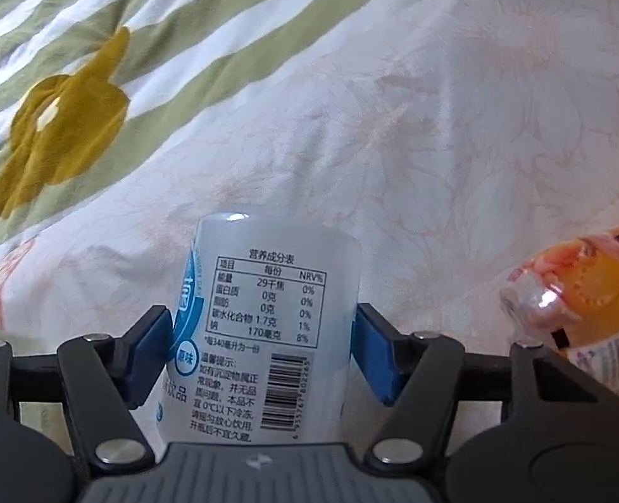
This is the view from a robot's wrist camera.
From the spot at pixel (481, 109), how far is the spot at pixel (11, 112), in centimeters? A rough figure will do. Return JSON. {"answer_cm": 68}
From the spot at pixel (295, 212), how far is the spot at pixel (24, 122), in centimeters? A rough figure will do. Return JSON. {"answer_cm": 55}
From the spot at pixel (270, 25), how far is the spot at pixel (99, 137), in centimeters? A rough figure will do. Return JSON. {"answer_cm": 23}
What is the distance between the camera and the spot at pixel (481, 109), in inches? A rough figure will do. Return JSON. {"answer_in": 8}
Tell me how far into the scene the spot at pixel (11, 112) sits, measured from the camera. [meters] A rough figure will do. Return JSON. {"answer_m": 0.59}
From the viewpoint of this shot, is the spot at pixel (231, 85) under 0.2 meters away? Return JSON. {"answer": false}
